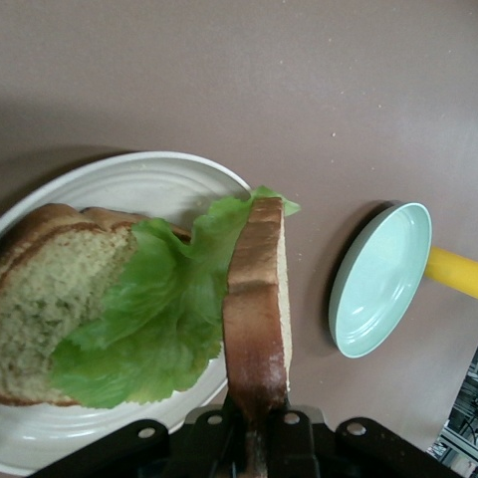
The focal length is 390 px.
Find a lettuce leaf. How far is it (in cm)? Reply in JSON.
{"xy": [150, 319], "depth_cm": 20.3}
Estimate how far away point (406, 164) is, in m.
0.458
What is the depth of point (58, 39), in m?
0.170
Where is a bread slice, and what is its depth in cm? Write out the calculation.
Location: (38, 299)
Edge pixels: (4, 404), (76, 209)
Size in the image = √((76 - 4)² + (404 - 209)²) = 208 px
Actual size ≈ 10.5 cm
Distance = focal length × actual size / size in the image = 390 × 10.5 / 208 = 19.7 cm
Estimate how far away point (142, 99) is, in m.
0.207
